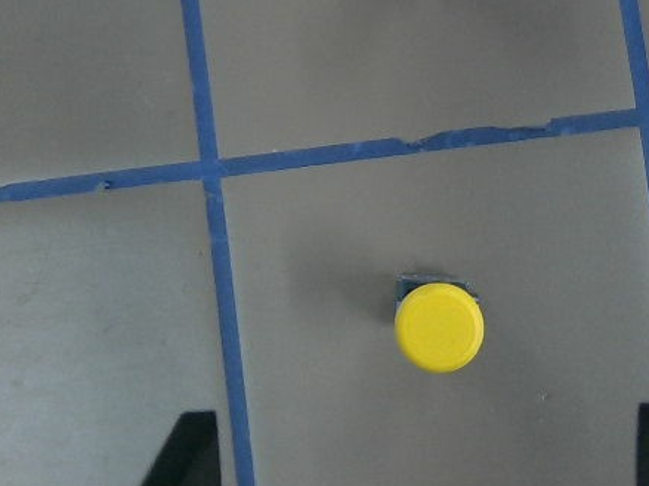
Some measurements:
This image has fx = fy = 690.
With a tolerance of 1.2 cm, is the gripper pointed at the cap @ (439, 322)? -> no
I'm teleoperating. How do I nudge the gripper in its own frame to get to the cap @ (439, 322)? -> 1.7 cm right, 2.1 cm down and 13.5 cm forward
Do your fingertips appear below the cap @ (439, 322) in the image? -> yes
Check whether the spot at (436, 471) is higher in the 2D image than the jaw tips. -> no
